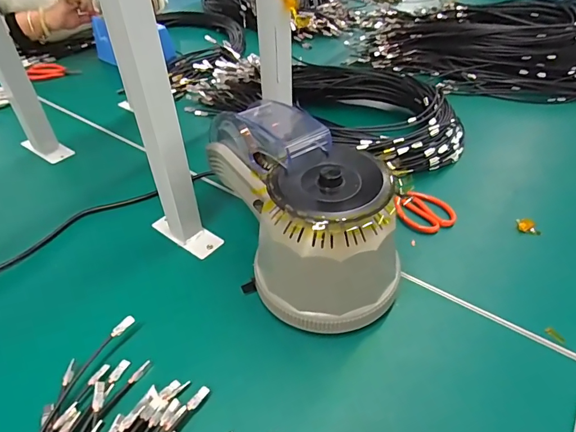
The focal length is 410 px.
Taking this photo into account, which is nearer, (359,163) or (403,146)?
(359,163)

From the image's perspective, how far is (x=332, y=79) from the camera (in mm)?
783

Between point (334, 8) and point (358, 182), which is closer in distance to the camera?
point (358, 182)

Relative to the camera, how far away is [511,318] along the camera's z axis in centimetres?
43.8

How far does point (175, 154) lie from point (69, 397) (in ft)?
0.830

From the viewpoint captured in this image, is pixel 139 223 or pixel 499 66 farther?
pixel 499 66

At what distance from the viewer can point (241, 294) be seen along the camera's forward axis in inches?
18.38

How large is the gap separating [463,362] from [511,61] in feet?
2.301

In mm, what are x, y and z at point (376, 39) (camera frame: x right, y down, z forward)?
(210, -419, 966)

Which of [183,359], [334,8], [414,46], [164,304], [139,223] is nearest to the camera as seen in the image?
[183,359]

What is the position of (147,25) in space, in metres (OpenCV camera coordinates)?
(-0.122, -0.166, 0.365)

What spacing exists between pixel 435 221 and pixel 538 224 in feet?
0.449

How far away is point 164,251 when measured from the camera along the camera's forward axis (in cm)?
52.8

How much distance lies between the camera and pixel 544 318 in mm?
429

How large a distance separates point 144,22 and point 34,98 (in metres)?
0.382

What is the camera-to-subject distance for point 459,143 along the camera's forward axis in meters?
0.643

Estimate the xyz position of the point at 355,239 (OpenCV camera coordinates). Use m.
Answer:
(0.061, 0.021, 0.367)

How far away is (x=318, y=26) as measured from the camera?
110.3 centimetres

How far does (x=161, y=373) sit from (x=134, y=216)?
0.777 ft

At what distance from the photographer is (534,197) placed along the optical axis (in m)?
0.593

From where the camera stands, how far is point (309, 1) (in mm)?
1179

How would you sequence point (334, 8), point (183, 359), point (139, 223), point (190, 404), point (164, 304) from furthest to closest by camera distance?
point (334, 8) → point (139, 223) → point (164, 304) → point (183, 359) → point (190, 404)

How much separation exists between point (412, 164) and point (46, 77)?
796 mm
